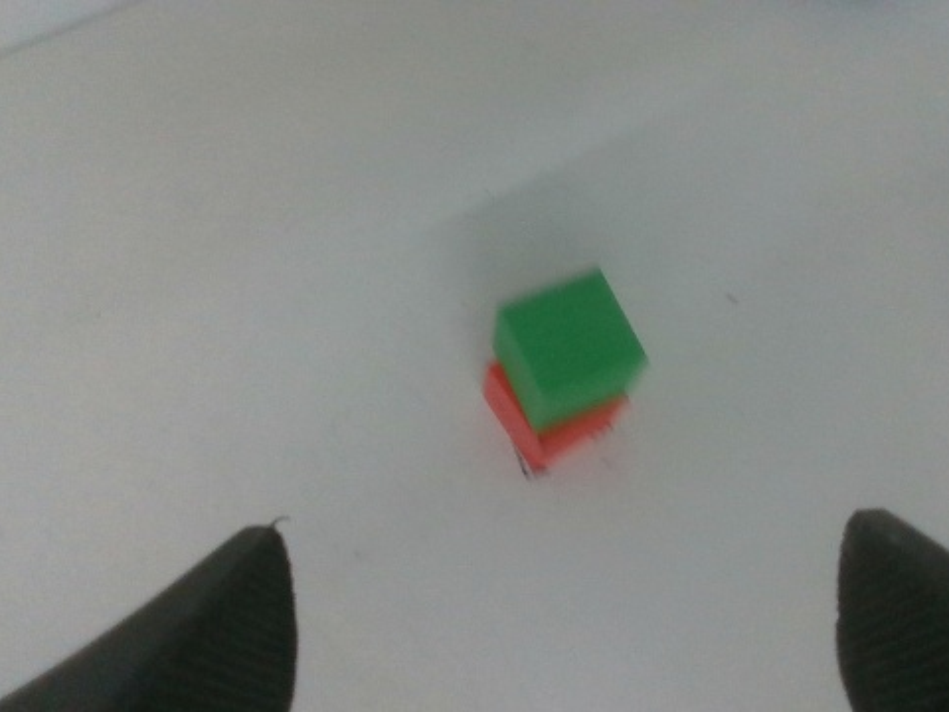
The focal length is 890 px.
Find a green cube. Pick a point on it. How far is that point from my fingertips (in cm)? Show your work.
Where the fingertips would meet: pixel (573, 575), depth ≈ 11.9 cm
Green cube: pixel (568, 345), depth ≈ 36.8 cm
Forward = object depth - fingertip depth = 36.8 - 11.9 = 24.9 cm
Right of the fingertips ≈ 0.6 cm
Down from the fingertips ≈ -3.5 cm
Straight-line distance = √(forward² + right² + down²) = √(24.9² + 0.6² + (-3.5)²) = 25.2 cm
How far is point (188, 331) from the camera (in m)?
0.485
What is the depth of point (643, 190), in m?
0.534
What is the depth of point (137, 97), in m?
0.535
